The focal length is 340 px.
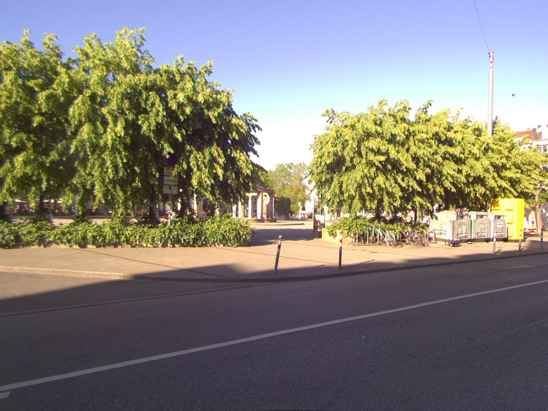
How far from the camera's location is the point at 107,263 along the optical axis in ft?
30.6

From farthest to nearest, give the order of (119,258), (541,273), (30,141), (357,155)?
(357,155) > (30,141) > (119,258) > (541,273)

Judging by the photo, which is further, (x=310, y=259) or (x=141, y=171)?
(x=141, y=171)

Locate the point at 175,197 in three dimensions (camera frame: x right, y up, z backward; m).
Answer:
(-4.19, 0.31, -14.70)

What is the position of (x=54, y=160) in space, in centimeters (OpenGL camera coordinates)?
(-913, 180, -1469)

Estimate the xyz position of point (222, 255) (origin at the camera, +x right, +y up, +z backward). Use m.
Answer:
(-1.67, -1.58, -11.09)

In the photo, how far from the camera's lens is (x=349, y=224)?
15.8 m

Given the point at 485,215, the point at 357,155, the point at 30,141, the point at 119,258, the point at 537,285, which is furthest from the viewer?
the point at 485,215

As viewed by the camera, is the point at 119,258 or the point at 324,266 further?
the point at 119,258

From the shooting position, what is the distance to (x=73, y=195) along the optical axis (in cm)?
1334

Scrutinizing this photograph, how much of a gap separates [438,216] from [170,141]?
13.3m

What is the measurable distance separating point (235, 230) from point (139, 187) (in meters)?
4.06

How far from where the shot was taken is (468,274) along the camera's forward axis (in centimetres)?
812

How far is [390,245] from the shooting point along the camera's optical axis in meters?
14.6

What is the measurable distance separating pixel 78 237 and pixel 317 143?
465 inches

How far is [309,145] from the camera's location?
18.5 m

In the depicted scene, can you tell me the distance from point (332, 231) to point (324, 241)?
2.48ft

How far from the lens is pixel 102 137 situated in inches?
459

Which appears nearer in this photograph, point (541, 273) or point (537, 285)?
point (537, 285)

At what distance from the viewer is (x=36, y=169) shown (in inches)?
472

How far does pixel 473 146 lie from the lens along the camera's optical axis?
17317 mm

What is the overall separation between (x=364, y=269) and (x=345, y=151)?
757 centimetres

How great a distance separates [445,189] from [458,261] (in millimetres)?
9971
